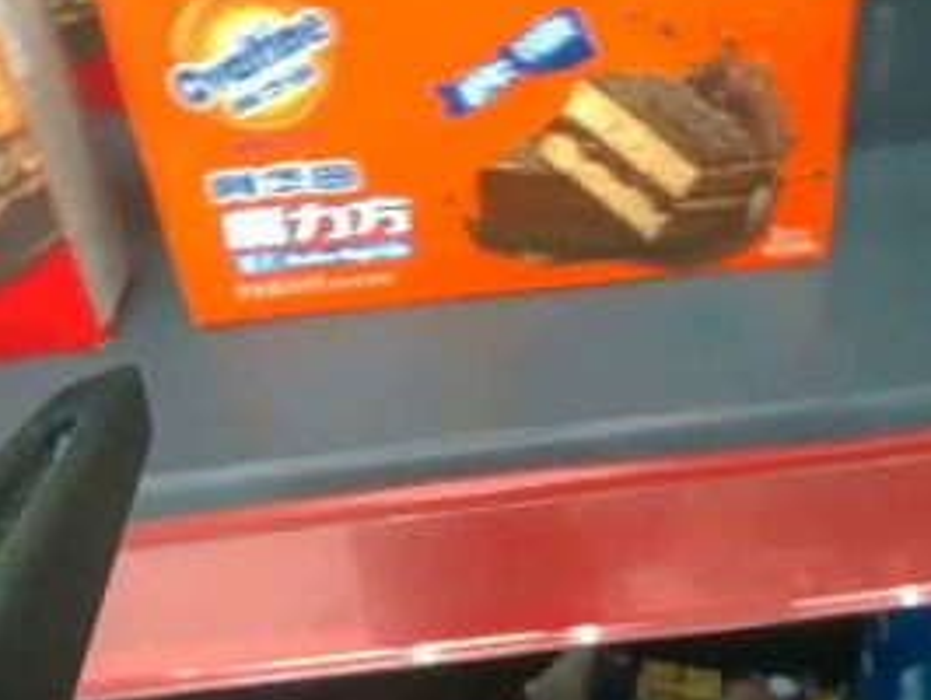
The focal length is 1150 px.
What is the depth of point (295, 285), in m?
0.311
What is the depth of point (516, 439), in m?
0.268
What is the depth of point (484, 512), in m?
0.259
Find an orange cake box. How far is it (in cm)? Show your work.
Position in the image: (484, 71)
Edge pixels: (132, 118), (849, 44)
Span in the image = sqrt((849 - 132)^2 + (118 - 44)^2) = 721 px
Real span: about 17.5 cm
Distance from the camera = focal length * real span / span in the image = 1150 * 17.5 / 721 = 27.9 cm
